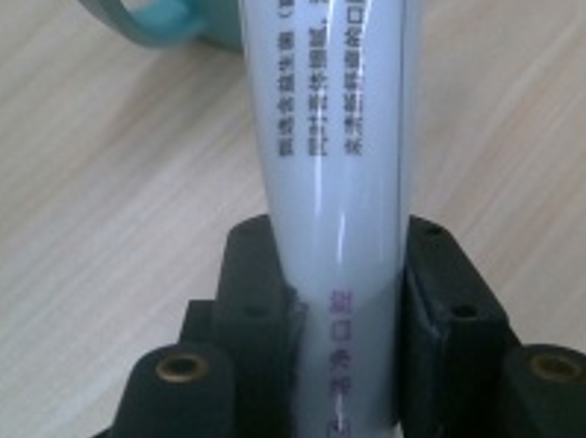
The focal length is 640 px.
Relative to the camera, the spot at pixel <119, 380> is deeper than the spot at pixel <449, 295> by 4.5 inches.
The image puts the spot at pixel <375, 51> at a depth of 3.0 inches.
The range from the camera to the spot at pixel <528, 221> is 8.8 inches.
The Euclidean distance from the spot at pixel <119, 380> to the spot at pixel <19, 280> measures 1.8 inches.
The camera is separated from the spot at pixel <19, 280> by 7.8 inches.
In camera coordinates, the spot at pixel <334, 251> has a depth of 3.2 inches.
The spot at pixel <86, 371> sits 7.7 inches from the camera.
